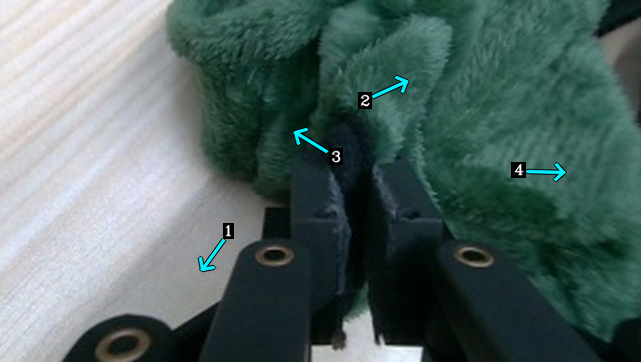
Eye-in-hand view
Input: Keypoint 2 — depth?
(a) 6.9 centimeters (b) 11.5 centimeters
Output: (b) 11.5 centimeters
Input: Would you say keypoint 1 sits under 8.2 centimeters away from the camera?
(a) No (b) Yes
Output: (a) No
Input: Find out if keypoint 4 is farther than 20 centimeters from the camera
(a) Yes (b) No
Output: (b) No
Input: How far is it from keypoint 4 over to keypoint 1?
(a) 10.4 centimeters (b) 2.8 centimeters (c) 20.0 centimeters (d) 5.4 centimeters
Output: (a) 10.4 centimeters
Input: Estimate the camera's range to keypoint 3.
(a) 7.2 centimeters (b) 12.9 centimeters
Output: (b) 12.9 centimeters
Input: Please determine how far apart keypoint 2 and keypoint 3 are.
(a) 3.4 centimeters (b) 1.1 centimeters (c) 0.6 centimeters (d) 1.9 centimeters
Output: (a) 3.4 centimeters
